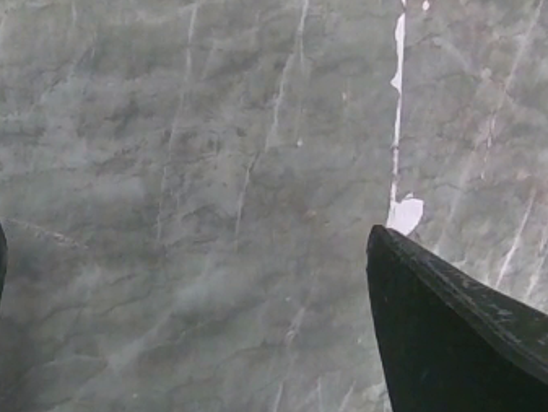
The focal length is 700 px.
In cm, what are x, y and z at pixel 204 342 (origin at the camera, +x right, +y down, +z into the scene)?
(-2.0, 3.8, 20.1)

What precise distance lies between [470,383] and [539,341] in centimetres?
1.1

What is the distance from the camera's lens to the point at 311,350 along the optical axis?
0.217m

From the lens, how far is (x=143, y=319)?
0.192 metres

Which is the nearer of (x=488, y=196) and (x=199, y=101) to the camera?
(x=199, y=101)

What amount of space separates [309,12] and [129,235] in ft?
0.265

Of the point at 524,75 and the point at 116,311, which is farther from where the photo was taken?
the point at 524,75

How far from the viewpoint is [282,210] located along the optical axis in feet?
0.673

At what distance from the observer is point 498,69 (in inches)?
9.09

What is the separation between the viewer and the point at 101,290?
186 millimetres

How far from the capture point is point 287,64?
0.650ft

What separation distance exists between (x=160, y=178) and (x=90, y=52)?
0.124ft

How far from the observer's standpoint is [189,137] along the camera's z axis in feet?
0.621

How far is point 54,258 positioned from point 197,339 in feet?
0.156

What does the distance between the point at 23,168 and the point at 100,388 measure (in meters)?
0.063

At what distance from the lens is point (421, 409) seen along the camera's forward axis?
12.0cm

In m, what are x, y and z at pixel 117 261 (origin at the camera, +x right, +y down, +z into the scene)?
(-0.042, 0.015, 0.186)

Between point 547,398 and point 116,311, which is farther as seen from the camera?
point 116,311

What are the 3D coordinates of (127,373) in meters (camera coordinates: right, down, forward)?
(-0.040, 0.046, 0.193)

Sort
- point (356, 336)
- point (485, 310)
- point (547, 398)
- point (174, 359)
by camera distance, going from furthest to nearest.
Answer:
1. point (356, 336)
2. point (174, 359)
3. point (485, 310)
4. point (547, 398)

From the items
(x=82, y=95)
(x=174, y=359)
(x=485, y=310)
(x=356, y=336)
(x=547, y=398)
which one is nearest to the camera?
(x=547, y=398)

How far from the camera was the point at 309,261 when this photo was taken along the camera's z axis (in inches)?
8.34

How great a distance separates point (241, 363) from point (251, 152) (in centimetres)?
6.2
